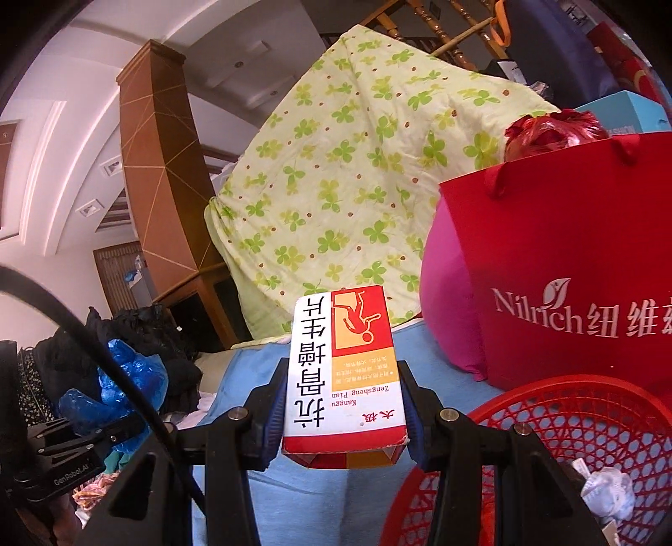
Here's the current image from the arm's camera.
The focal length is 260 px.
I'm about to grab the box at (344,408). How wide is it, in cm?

4.3 cm.

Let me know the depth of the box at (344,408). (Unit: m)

0.087 m.

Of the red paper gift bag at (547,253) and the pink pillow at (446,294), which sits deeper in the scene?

The pink pillow.

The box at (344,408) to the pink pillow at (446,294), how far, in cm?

40.3 cm.

